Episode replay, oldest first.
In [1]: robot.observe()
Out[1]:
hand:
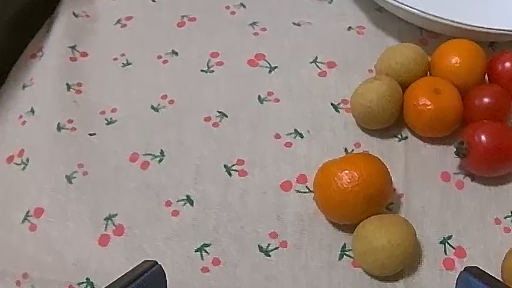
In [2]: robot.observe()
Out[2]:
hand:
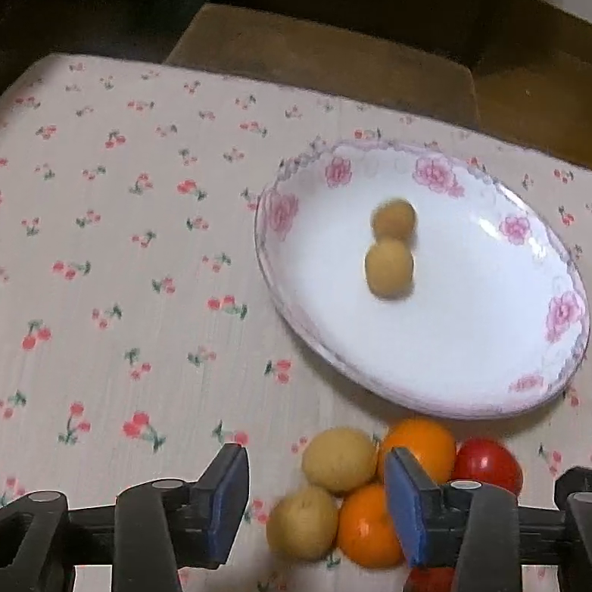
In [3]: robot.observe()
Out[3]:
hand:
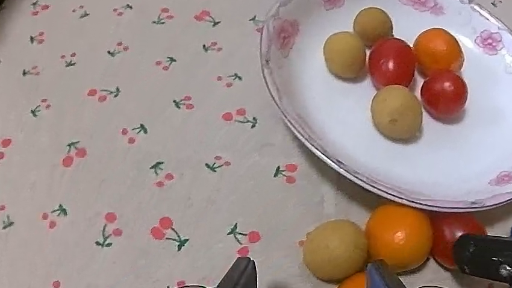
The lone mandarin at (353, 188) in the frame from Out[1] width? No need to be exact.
~35mm
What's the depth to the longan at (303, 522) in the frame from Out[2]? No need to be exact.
~206mm
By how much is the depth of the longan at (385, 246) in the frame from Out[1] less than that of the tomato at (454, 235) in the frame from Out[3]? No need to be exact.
33mm
